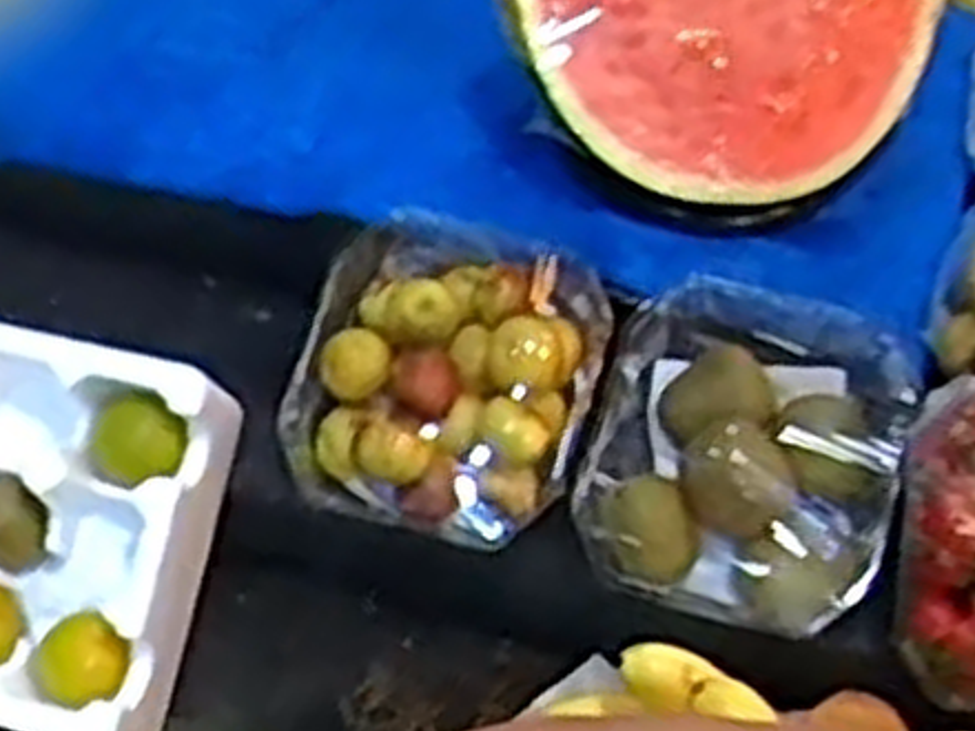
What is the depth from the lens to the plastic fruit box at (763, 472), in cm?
81.1
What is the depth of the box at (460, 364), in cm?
85.3
